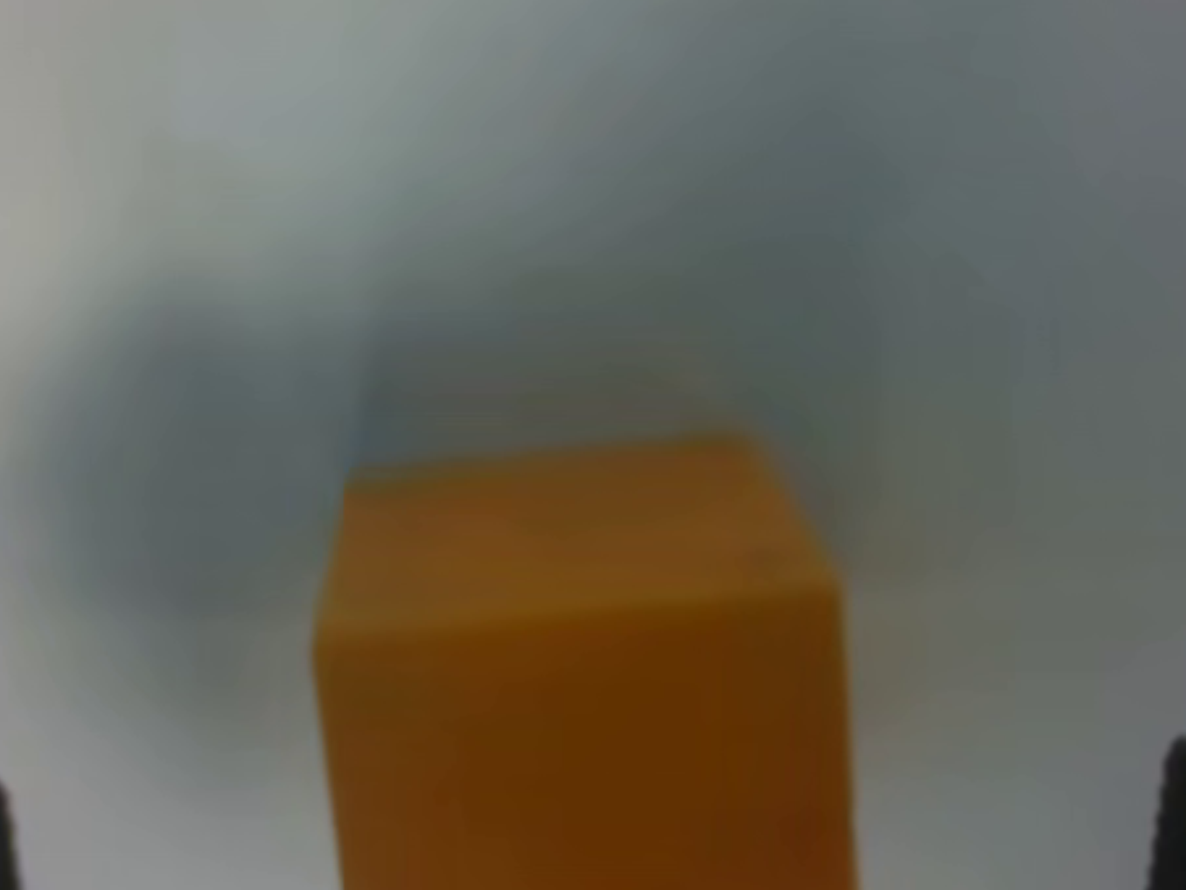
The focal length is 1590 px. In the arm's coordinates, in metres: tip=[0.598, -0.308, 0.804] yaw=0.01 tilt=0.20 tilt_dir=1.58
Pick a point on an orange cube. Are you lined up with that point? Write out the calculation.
Orange cube: pixel (583, 746)
Where the gripper would land: (549, 823)
Error right in the image ≈ 0.003 m
Error up in the image ≈ 0.006 m
Image right, in the arm's axes = (cos(yaw), sin(yaw)) = (cos(0.01), sin(0.01)) = (1.000, 0.010)
Image up, in the arm's axes = (-sin(yaw), cos(yaw)) = (-0.010, 1.000)
Move = error right × image right + error up × image up = 0.003 × (1.000, 0.010) + 0.006 × (-0.010, 1.000) = (0.003, 0.006) m
Goal = tip + move = (0.598, -0.308) + (0.003, 0.006) = (0.601, -0.302) m
Length of the move = √(0.003² + 0.006²) = 0.007 m
Lined up (within 0.02 m)? 0.007 < 0.02, so yes
